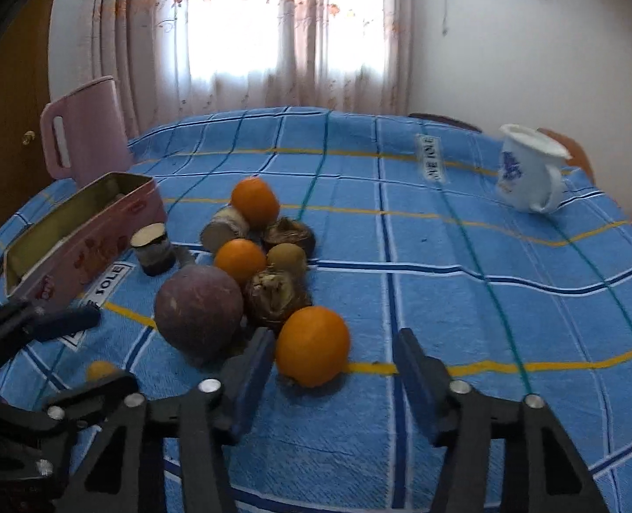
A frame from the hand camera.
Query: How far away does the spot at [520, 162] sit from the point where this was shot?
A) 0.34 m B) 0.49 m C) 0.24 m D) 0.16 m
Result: C
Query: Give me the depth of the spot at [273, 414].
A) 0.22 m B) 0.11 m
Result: B
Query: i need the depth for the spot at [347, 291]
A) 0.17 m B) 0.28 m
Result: A
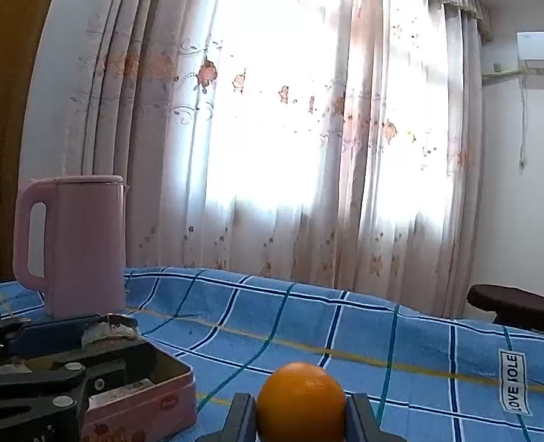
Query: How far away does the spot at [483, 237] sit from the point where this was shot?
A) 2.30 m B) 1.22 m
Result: A
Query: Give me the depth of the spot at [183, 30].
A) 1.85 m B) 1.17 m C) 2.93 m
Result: B
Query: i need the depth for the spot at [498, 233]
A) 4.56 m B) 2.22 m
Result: B
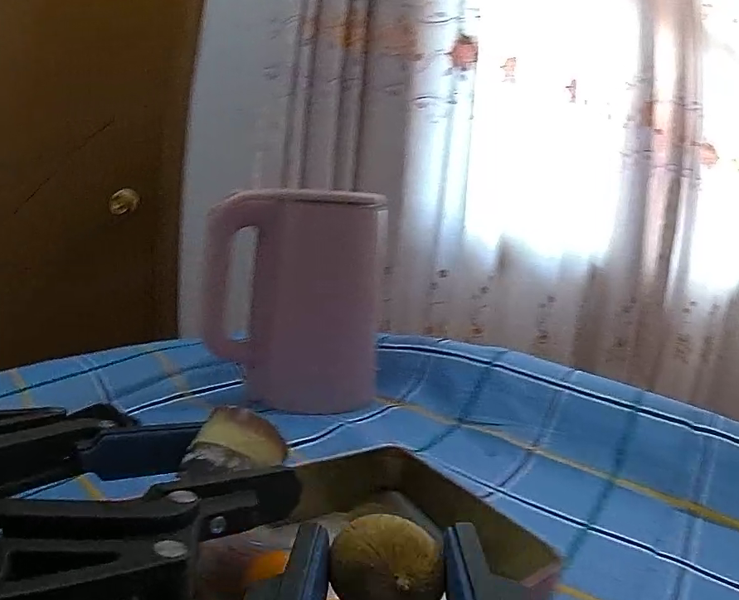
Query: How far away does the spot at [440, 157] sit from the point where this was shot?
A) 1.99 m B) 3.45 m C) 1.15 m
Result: C
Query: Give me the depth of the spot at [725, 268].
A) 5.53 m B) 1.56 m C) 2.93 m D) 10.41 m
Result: B
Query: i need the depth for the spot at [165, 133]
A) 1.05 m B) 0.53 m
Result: A
